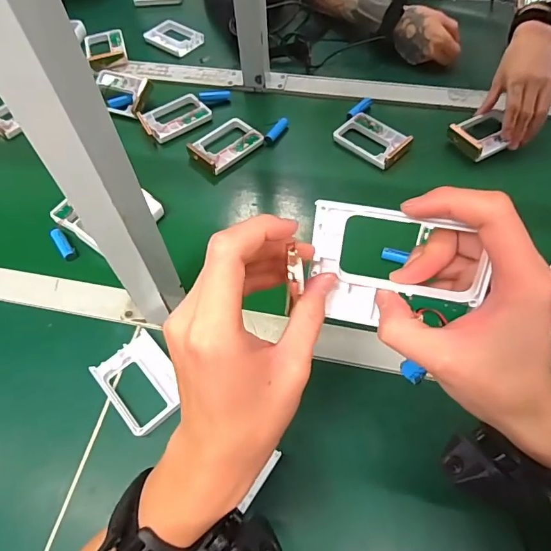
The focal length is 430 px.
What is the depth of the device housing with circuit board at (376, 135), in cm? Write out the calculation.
Edges: (343, 123), (402, 156)
Real span ≈ 9.6 cm
Apparent span = √((402 − 343)² + (156 − 123)²) = 68 px
Depth = focal length × real span / apparent span = 430 × 9.6 / 68 = 60.7 cm
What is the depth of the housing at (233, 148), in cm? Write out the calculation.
Edges: (196, 160), (249, 125)
Real span ≈ 9.3 cm
Apparent span = √((249 − 196)² + (160 − 125)²) = 64 px
Depth = focal length × real span / apparent span = 430 × 9.3 / 64 = 62.5 cm
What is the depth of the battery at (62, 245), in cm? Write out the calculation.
Edges: (53, 229), (72, 259)
Real span ≈ 4.5 cm
Apparent span = √((72 − 53)² + (259 − 229)²) = 36 px
Depth = focal length × real span / apparent span = 430 × 4.5 / 36 = 53.8 cm
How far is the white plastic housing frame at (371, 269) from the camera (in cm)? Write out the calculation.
Edges: (313, 258), (490, 282)
Real span ≈ 9.6 cm
Apparent span = √((490 − 313)² + (282 − 258)²) = 179 px
Depth = focal length × real span / apparent span = 430 × 9.6 / 179 = 23.1 cm
